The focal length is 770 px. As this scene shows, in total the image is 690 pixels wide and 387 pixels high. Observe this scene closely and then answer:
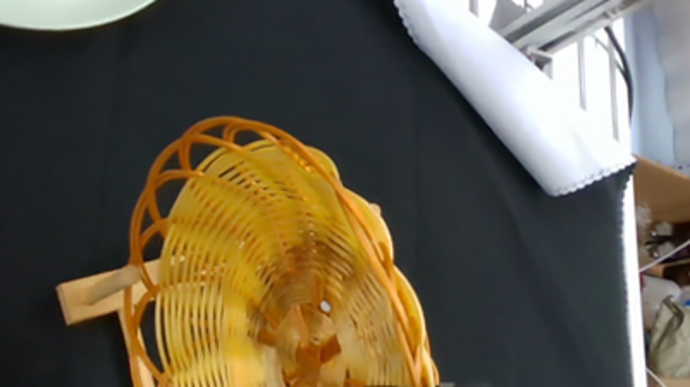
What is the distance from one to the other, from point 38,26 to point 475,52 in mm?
299

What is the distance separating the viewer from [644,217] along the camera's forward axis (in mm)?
1783

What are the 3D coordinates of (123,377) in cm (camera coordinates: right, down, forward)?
(-12.2, 10.2, 44.9)

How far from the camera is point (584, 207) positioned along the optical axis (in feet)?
2.107

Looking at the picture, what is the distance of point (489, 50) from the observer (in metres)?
0.588

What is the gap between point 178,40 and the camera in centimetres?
50.7

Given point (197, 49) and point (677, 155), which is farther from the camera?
point (677, 155)

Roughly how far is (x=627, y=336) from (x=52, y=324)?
1.452 ft

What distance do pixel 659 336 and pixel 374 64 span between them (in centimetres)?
130.1

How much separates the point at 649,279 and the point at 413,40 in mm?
1435

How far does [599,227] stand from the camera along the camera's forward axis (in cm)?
64.6

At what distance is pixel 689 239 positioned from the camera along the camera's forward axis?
180.8cm

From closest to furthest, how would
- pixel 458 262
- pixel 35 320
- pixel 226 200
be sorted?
pixel 226 200, pixel 35 320, pixel 458 262

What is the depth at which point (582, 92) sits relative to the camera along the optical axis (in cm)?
67.6

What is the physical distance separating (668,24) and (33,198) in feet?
5.714

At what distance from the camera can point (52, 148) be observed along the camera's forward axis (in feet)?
1.507

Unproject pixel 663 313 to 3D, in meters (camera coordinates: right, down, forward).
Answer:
(0.696, 0.264, 1.641)

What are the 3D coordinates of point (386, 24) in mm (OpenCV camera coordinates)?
(31, -127, 587)

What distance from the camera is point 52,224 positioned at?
450 mm

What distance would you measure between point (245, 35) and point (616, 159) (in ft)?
1.006

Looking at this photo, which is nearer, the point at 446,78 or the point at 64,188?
the point at 64,188

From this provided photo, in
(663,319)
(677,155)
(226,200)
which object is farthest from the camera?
(677,155)

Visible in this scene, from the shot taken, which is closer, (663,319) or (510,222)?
(510,222)
